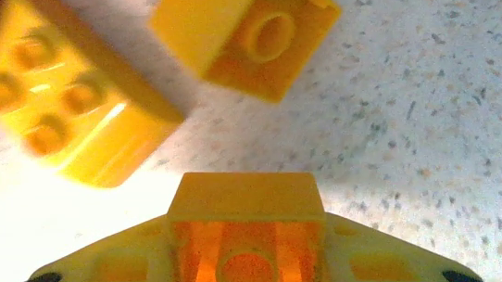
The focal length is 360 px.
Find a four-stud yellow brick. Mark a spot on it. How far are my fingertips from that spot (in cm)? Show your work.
Where the fingertips would meet: pixel (249, 234), depth ≈ 9.3 cm
Four-stud yellow brick: pixel (82, 111), depth ≈ 9.4 cm
Forward = object depth − fingertip depth = 9.4 − 9.3 = 0.1 cm
Right of the fingertips ≈ -4.3 cm
Down from the fingertips ≈ -3.1 cm
Straight-line distance = √(forward² + right² + down²) = √(0.1² + (-4.3)² + (-3.1)²) = 5.3 cm
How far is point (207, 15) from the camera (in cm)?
8.1
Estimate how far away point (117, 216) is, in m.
0.124
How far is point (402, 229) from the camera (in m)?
0.116
